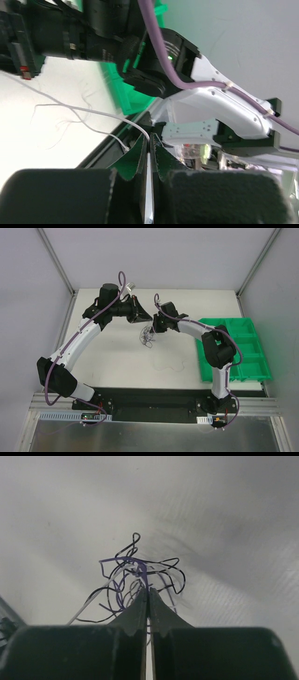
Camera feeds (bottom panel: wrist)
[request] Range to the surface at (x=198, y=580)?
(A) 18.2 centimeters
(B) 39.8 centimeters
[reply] (A) 18.2 centimeters
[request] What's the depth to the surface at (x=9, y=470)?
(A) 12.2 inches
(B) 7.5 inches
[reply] (A) 12.2 inches
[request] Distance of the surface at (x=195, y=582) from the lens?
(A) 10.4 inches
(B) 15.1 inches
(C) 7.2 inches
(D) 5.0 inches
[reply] (C) 7.2 inches
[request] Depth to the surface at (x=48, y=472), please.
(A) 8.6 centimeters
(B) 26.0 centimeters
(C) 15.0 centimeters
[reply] (B) 26.0 centimeters
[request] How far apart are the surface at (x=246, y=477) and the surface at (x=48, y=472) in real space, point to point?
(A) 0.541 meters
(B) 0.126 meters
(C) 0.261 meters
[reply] (C) 0.261 meters
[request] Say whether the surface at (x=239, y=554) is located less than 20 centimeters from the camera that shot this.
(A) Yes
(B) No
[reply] (A) Yes
